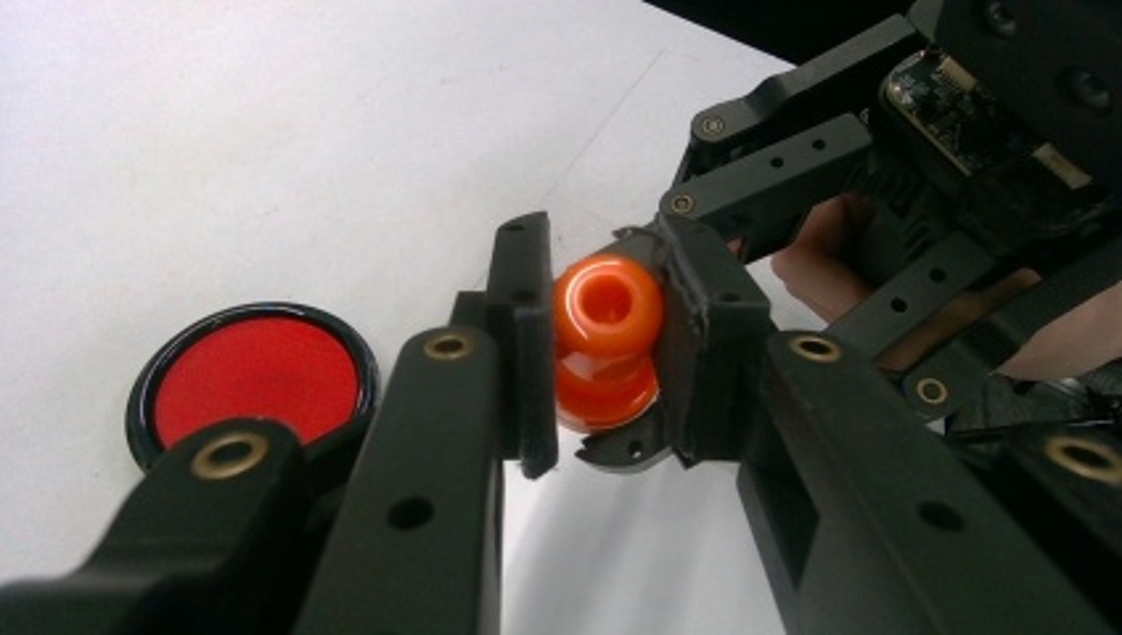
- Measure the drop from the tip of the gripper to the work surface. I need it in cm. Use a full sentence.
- The tool tip's height over the work surface is 9.9 centimetres.
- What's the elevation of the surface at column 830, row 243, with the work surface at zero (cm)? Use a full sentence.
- The surface at column 830, row 243 is 7.9 centimetres above the work surface.
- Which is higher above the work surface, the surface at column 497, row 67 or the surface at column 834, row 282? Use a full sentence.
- The one that's higher is the surface at column 834, row 282.
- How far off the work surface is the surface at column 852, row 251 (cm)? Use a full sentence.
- Relative to the work surface, the height of the surface at column 852, row 251 is 7.9 centimetres.
